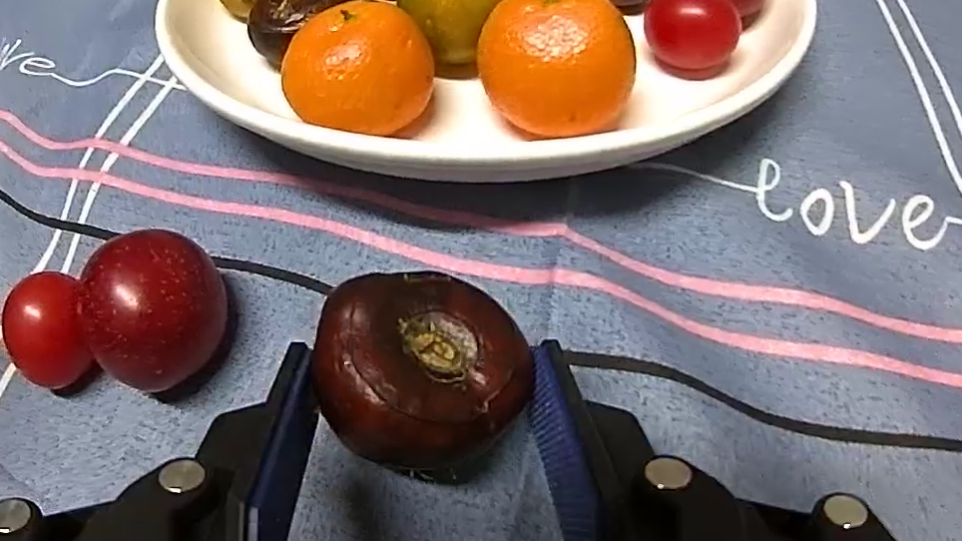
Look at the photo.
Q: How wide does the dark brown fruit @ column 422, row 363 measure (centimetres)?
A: 4.1
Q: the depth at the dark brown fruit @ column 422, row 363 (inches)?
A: 4.3
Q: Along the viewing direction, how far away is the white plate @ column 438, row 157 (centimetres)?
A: 14.0
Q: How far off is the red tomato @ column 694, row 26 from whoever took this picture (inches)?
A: 7.0
